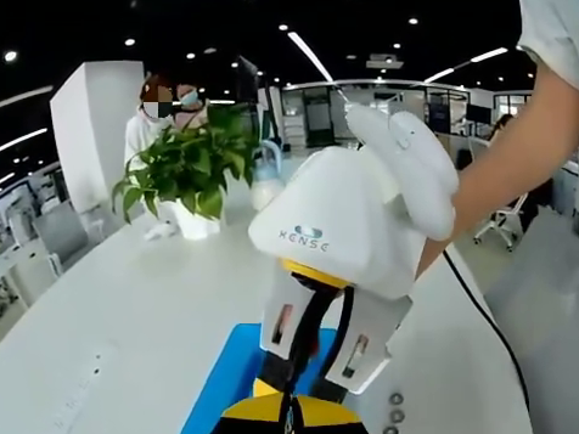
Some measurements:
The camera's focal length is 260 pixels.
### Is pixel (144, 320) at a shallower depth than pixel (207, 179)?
yep

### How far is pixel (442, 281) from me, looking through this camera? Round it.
36 cm

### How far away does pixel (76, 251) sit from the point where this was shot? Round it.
170 cm

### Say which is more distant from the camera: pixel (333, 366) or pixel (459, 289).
pixel (459, 289)

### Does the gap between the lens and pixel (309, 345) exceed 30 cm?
nope

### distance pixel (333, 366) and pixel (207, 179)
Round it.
52 cm

